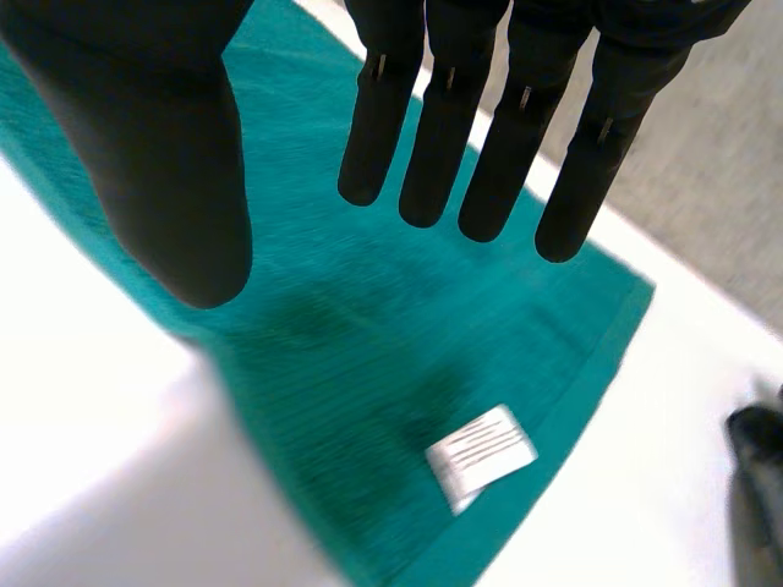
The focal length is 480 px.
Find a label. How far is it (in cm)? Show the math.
Pixel: (480, 453)
Endpoints: (461, 428), (494, 481)
Size in the image = √((494 − 461)² + (481 − 428)²) = 62 px
Real size ≈ 2.6 cm
Distance = focal length × real size ÷ size in the image = 480 × 2.6 ÷ 62 = 20.1 cm
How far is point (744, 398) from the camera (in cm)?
36.5
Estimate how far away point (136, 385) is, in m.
0.179
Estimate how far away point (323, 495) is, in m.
0.178
